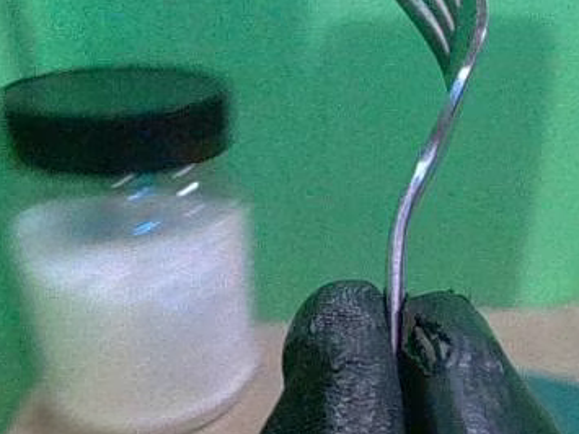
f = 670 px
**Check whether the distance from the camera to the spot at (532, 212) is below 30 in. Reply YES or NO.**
YES

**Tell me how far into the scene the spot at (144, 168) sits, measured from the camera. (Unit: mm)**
261 mm

